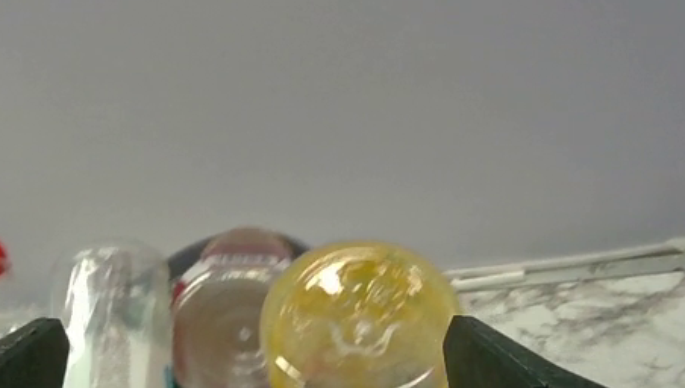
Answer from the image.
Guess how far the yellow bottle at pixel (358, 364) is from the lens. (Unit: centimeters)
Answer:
approximately 20.5 cm
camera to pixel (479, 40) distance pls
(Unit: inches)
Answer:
approximately 22.5 in
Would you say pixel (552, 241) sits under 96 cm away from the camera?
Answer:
yes
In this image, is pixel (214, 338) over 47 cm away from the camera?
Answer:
no
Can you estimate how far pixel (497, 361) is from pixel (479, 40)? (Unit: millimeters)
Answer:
approximately 490 mm
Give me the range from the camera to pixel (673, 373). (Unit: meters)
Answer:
approximately 0.643 m
